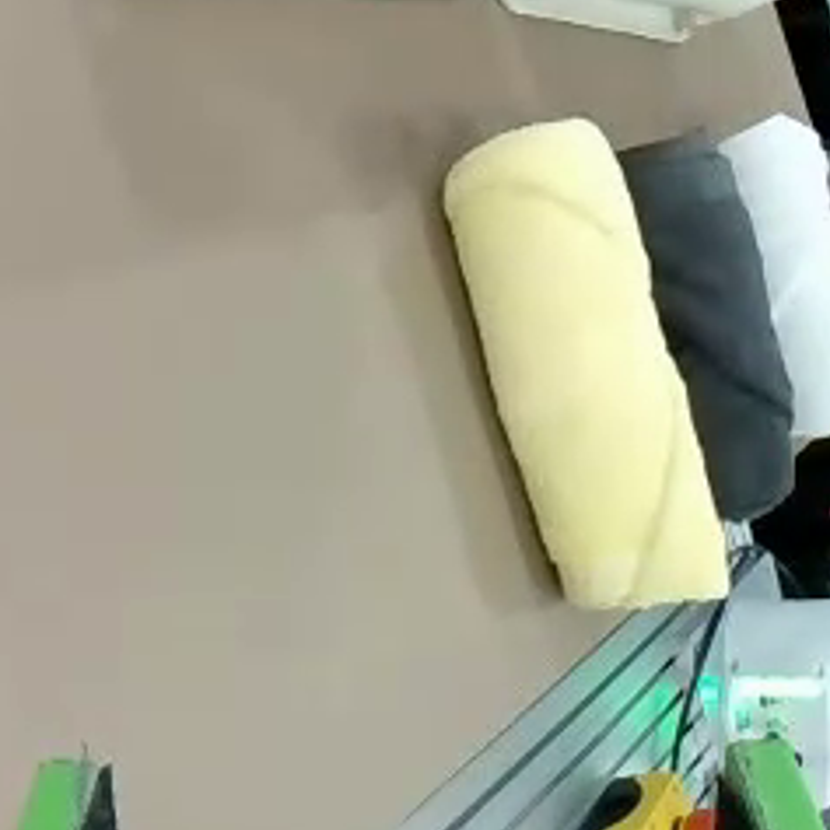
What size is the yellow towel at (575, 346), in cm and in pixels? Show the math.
Physical size ~ 20.8 cm
Opposite edges: (515, 135), (649, 603)
Apparent size = sqrt((649 - 515)**2 + (603 - 135)**2) = 487 px
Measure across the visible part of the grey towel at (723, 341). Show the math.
Physical size ~ 20.2 cm
Opposite edges: (673, 142), (765, 509)
Apparent size = sqrt((765 - 673)**2 + (509 - 142)**2) = 378 px
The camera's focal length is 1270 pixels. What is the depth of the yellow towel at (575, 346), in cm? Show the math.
Distance from the camera = focal length * physical size / apparent size = 1270 * 20.8 / 487 = 54.2 cm
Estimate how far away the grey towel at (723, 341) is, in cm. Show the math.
Distance from the camera = focal length * physical size / apparent size = 1270 * 20.2 / 378 = 67.9 cm
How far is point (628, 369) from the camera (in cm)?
53.0
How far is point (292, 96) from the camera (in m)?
0.48
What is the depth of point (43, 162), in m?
0.37
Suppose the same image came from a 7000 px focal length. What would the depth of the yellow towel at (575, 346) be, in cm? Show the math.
Distance from the camera = focal length * physical size / apparent size = 7000 * 20.8 / 487 = 299.0 cm
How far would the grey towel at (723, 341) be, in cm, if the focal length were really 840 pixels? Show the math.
Distance from the camera = focal length * physical size / apparent size = 840 * 20.2 / 378 = 44.9 cm
